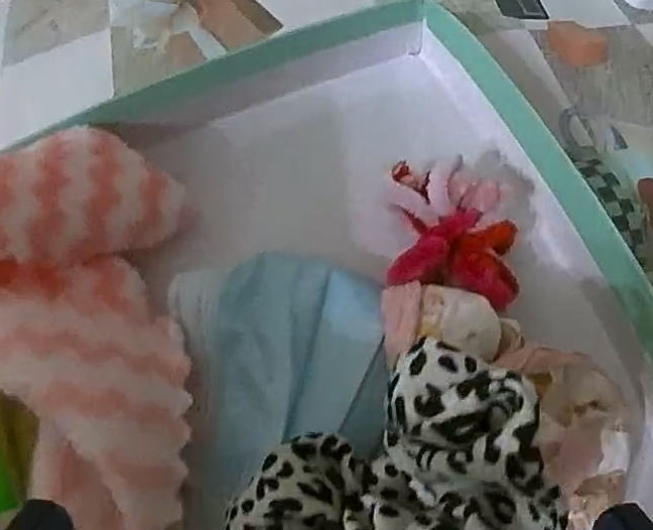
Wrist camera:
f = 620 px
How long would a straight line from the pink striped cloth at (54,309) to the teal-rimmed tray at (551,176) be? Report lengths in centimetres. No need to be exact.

16 cm

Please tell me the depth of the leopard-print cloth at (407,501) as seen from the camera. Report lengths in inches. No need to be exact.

5 in

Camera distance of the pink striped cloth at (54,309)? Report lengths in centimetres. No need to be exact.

16 cm

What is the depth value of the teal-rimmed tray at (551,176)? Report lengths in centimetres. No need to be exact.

20 cm

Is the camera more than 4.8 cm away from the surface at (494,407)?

yes

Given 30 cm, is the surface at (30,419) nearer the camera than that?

yes

